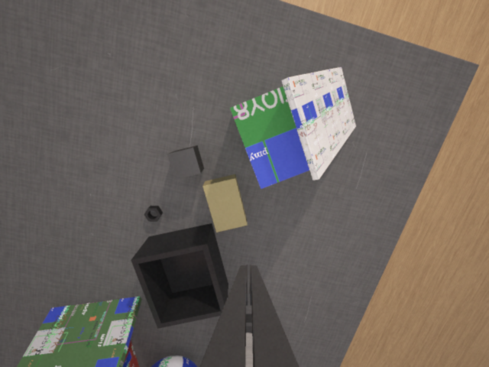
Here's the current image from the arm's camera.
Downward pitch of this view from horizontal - 75°
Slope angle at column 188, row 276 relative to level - 0°
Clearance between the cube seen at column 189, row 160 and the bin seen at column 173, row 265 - 7.7 cm
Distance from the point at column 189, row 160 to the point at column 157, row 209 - 8.8 cm
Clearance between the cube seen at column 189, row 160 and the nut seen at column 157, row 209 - 5.5 cm
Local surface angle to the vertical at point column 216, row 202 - 90°
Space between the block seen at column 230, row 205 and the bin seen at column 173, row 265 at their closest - 0.7 cm
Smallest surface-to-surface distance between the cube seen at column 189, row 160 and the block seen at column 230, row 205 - 1.7 cm
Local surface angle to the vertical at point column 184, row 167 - 90°
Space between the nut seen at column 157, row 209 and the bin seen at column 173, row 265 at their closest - 2.3 cm
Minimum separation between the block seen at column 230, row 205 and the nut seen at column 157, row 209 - 6.8 cm
